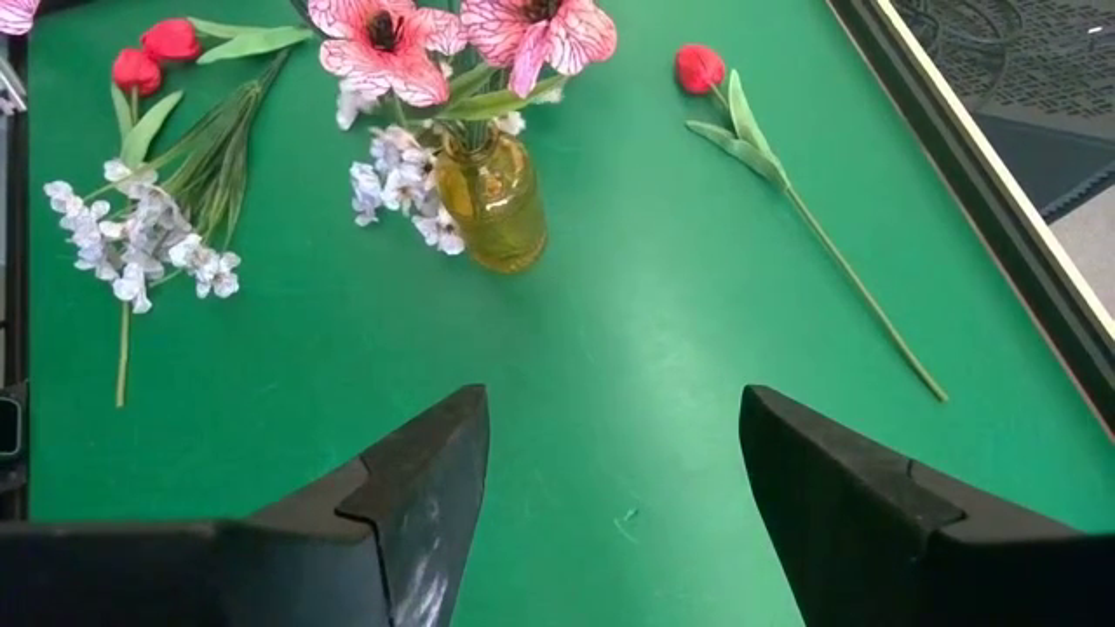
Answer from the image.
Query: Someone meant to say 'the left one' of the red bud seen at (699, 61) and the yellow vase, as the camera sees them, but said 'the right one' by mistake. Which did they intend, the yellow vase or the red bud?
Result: the yellow vase
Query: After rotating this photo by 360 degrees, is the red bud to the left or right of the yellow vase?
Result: right
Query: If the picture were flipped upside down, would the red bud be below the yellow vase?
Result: yes
